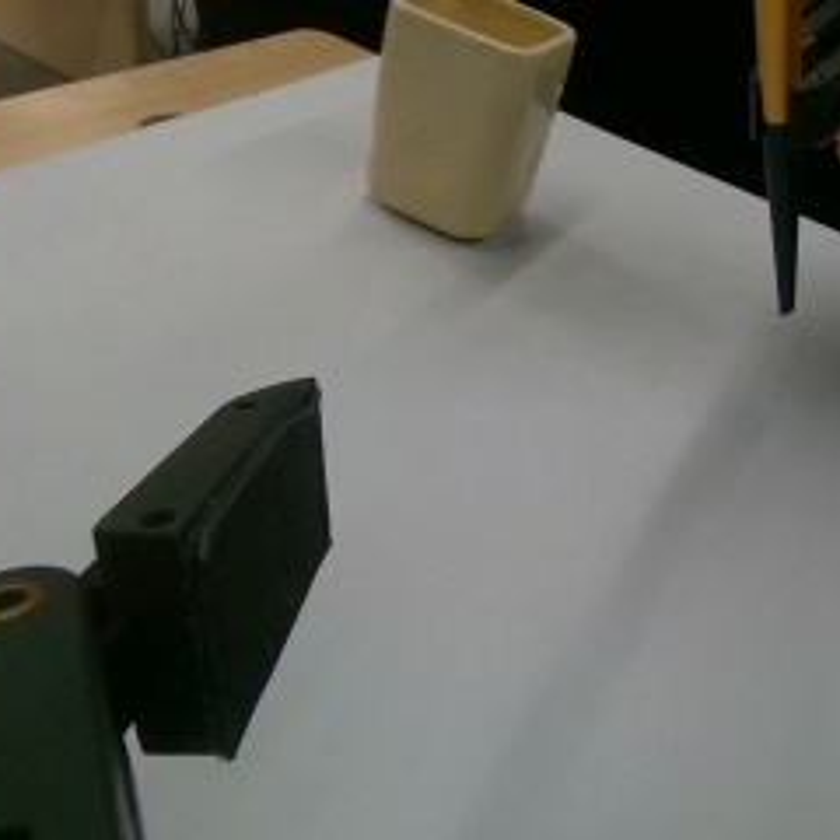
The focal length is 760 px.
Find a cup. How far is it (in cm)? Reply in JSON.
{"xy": [477, 54], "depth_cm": 36.5}
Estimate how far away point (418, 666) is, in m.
0.24
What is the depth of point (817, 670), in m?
0.28
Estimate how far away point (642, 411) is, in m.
0.37
